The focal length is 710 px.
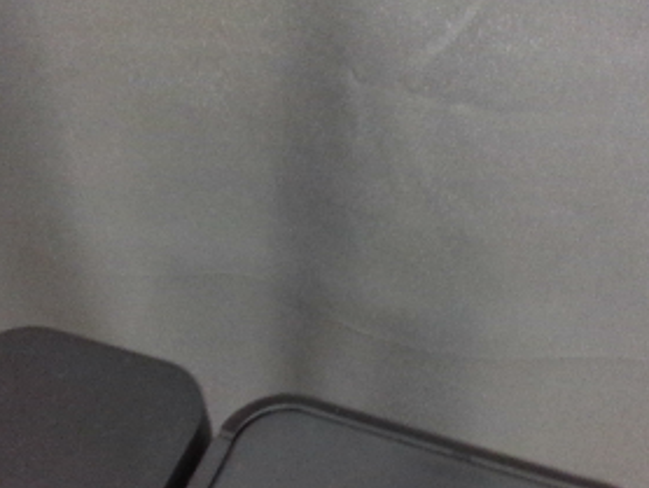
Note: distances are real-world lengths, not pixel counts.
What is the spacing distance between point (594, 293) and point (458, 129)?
104mm

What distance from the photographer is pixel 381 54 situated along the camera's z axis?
28.2cm

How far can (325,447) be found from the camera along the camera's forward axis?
0.19 metres

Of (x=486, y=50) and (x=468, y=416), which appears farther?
(x=468, y=416)

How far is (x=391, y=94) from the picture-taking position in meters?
0.29

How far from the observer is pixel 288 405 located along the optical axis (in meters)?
0.20

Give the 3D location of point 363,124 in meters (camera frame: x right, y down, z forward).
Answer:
(0.016, -0.050, 0.303)

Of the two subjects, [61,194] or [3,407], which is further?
[61,194]

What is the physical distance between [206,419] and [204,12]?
7.08 inches

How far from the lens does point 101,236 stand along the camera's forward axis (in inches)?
15.45

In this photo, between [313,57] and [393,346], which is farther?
[393,346]

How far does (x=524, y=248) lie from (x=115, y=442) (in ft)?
0.64

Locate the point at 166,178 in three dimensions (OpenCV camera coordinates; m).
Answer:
(-0.078, -0.032, 0.357)

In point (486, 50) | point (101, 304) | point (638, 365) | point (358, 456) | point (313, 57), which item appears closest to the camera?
point (358, 456)

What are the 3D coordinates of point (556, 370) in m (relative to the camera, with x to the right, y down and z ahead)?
(0.117, 0.063, 0.355)

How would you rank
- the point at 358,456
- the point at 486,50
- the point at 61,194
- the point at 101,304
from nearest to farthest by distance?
the point at 358,456
the point at 486,50
the point at 61,194
the point at 101,304

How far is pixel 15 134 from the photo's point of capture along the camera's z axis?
36.7 centimetres

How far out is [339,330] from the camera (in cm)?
37.6

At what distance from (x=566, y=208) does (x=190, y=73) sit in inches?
6.83

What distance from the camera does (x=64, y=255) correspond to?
0.41 meters

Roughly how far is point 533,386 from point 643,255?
93 mm

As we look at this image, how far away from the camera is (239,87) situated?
1.046 ft

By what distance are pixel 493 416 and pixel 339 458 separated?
8.50 inches
